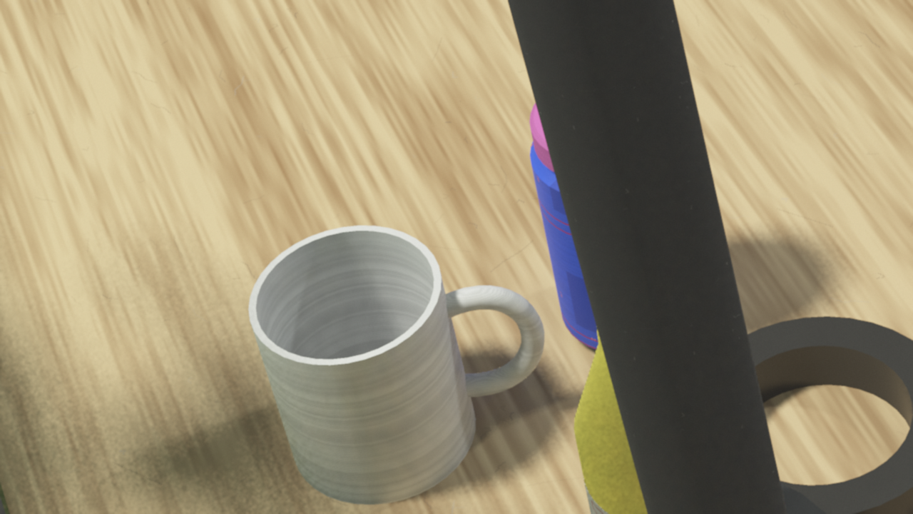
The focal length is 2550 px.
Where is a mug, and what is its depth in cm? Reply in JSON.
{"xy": [389, 392], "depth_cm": 102.9}
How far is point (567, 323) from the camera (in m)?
1.11
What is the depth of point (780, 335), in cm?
106.9
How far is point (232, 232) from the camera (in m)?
1.21
